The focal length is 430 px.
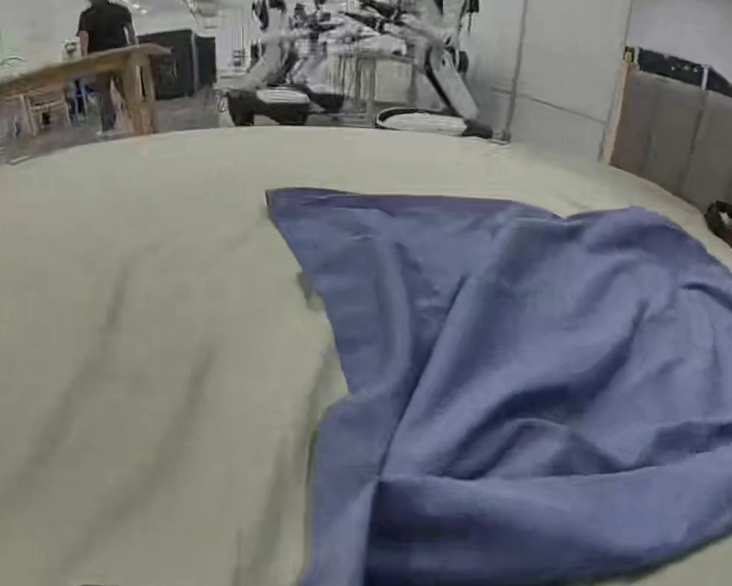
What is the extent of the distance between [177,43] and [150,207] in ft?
26.650

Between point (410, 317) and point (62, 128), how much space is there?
22.604 feet

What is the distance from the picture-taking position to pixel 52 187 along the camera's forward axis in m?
0.575

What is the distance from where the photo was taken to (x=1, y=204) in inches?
20.57

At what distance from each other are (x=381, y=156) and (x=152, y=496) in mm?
686

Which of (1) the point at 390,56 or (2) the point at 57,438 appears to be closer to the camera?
(2) the point at 57,438

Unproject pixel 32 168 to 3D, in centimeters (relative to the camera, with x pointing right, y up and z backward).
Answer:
(-72.0, 33.5, -75.3)

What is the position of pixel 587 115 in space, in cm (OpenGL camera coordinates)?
(153.3, 129.2, -263.7)

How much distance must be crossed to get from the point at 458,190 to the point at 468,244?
0.736 ft

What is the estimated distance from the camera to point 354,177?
1.908ft

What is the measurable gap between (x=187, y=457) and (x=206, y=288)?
147 mm

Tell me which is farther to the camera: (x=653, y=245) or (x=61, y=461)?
(x=653, y=245)

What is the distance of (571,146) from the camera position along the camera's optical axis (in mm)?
2825

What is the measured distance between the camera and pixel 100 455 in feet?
0.481

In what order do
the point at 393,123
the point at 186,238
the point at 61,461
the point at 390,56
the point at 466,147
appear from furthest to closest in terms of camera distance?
the point at 390,56 → the point at 393,123 → the point at 466,147 → the point at 186,238 → the point at 61,461

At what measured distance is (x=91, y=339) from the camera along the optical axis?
0.219m

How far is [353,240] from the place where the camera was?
1.146ft

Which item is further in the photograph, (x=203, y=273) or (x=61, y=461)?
(x=203, y=273)

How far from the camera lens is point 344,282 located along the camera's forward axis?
0.962 feet

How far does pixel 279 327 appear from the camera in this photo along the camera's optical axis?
0.243 m

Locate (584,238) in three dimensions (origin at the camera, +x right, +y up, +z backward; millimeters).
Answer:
(242, 71, -445)

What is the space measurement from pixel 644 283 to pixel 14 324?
0.557 meters

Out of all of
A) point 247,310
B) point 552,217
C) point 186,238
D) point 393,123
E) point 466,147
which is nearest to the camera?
point 247,310
